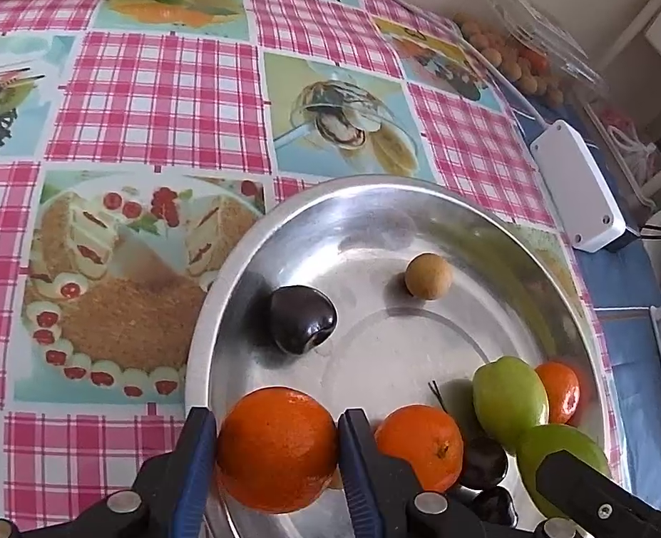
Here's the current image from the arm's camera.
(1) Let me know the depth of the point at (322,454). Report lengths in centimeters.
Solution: 10.8 centimeters
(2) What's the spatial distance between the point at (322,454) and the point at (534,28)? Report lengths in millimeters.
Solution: 446 millimeters
